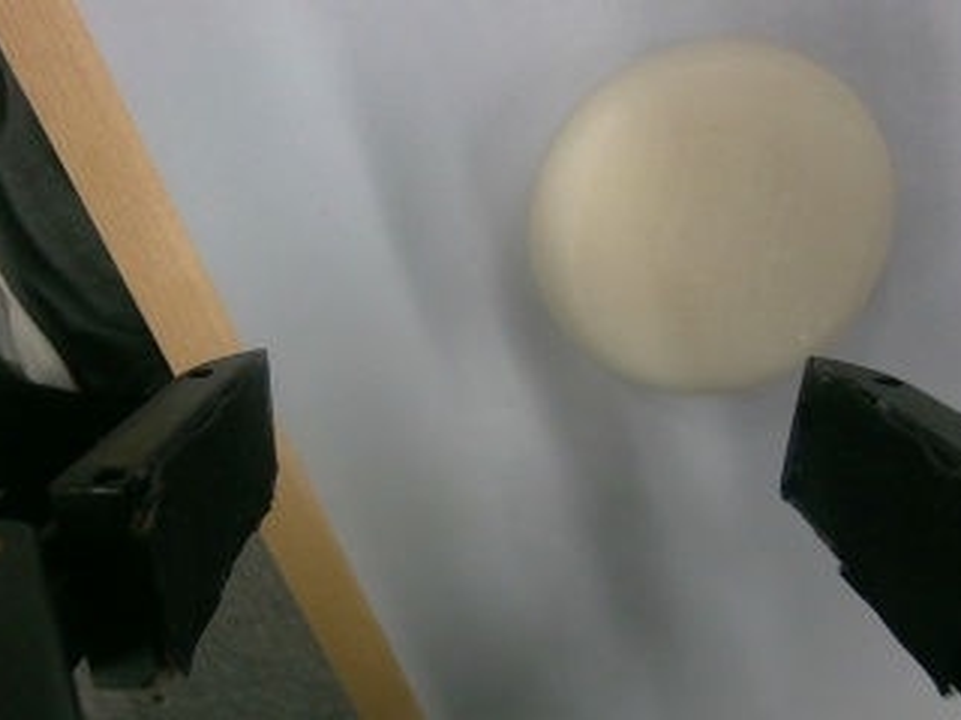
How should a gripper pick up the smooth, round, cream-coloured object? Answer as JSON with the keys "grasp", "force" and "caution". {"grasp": "centre the jaws over it and close on opposite sides of its rim", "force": "gentle but firm", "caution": "its smooth, rounded edge may slip"}
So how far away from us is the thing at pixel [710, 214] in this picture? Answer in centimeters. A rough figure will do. 11
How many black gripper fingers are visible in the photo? Two
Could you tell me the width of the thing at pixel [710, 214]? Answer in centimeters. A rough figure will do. 6
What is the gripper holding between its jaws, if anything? Nothing
